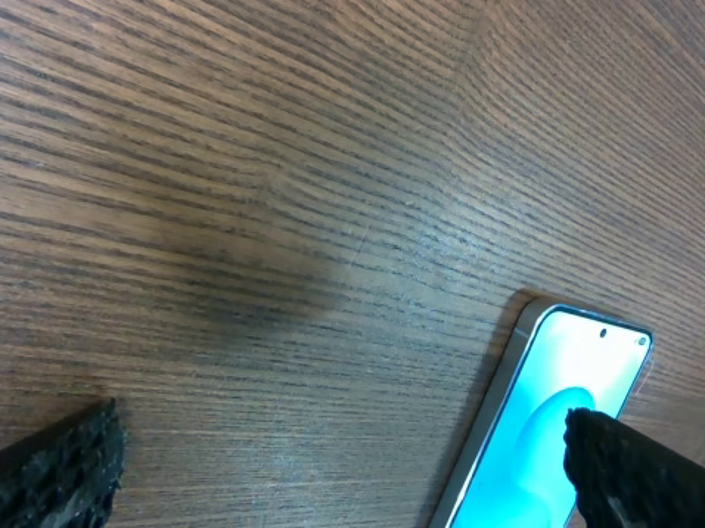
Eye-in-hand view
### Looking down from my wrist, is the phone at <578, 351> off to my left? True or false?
False.

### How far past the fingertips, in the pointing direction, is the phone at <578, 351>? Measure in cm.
Approximately 5.7 cm.

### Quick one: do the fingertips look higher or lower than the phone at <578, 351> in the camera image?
Lower.

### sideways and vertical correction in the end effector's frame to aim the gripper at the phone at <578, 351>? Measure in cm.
Right: 7.5 cm, down: 2.2 cm.

